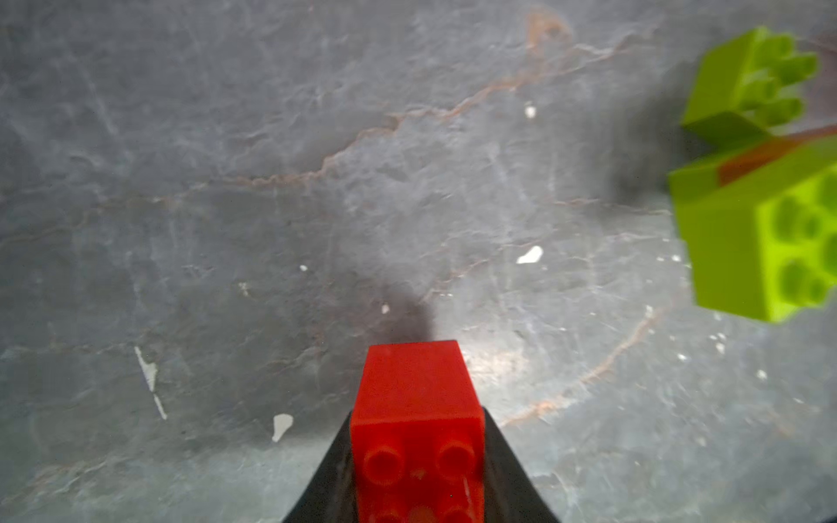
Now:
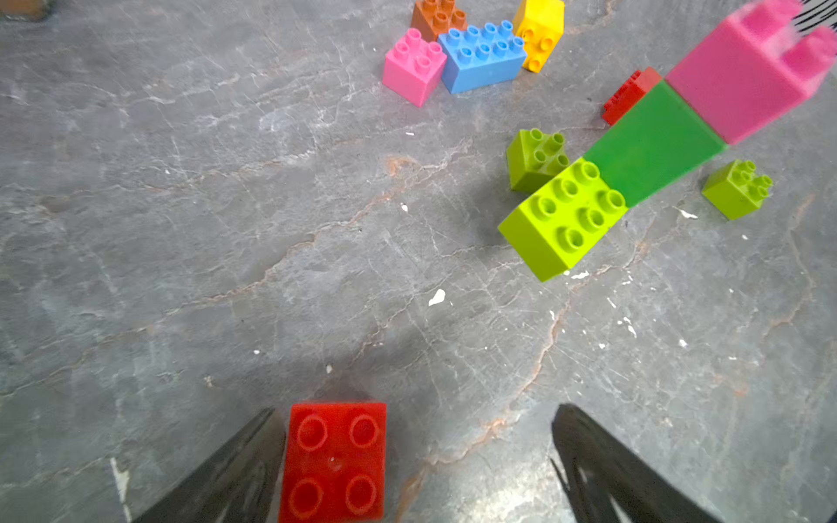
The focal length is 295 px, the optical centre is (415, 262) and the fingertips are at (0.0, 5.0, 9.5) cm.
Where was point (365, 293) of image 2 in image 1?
[446, 226]
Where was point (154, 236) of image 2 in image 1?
[166, 53]
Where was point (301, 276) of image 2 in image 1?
[370, 181]
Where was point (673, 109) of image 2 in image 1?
out of view
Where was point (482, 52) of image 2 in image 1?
out of view
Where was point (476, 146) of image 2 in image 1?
[666, 30]
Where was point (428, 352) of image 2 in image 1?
[499, 318]
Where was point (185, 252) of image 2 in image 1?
[213, 95]
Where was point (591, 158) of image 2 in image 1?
out of view
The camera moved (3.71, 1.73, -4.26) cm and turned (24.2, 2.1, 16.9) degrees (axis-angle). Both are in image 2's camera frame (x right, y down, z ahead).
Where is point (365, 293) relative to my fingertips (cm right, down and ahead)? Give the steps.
Same point in image 1: (446, 226)
Lens distortion: small
With the camera's turn undone = (446, 226) rotated by (-24.2, -2.1, -16.9) degrees = (443, 345)
Shift in x = 443 - 365 = 78 px
Pixels from centre = 443 - 415 = 28 px
Depth = (focal length · move right - pixels from centre · move ahead) / shift = (295 · 3.71 - 28 · (-4.26)) / 78 = (1094.45 - (-119.28)) / 78 = 1213.73 / 78 = 15.6 cm
Right of the camera = (x - centre x) · depth / focal length = (365 - 415) · 15.6 / 295 = -2.6 cm
Down from the camera = (y - centre y) · depth / focal length = (293 - 262) · 15.6 / 295 = 1.6 cm
From the fingertips = (right, down, depth) - fingertips = (-2.6, 1.6, 15.6) - (0.0, 5.0, 9.5) = (-2.6, -3.4, 6.1) cm
If I closed now, would that point be between the fingertips? no
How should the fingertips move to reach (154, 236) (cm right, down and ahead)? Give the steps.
Same point in image 1: (166, 53)
Lens distortion: small, but non-square pixels can throw off triangulation
Depth by eye ≈ 14.0 cm
Right of the camera = (x - centre x) · depth / focal length = (154 - 415) · 14.0 / 295 = -12.4 cm
Down from the camera = (y - centre y) · depth / focal length = (236 - 262) · 14.0 / 295 = -1.2 cm
From the fingertips = (right, down, depth) - fingertips = (-12.4, -1.2, 14.0) - (0.0, 5.0, 9.5) = (-12.4, -6.2, 4.5) cm
If I closed now, would that point be between the fingertips? no
